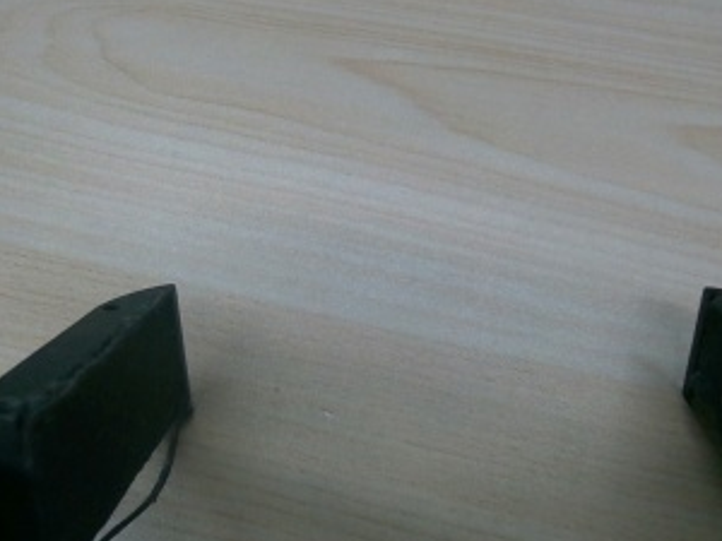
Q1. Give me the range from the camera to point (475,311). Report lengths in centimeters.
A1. 10.4 centimeters from the camera.

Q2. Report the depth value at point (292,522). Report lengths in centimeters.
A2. That's 8.8 centimeters.

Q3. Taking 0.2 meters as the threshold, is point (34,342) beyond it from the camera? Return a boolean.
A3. false

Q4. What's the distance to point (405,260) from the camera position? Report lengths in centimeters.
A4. It's roughly 11.0 centimeters from the lens.

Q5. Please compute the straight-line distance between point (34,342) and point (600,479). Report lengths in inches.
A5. The distance is about 4.3 inches.

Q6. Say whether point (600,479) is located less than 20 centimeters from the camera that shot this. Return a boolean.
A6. true

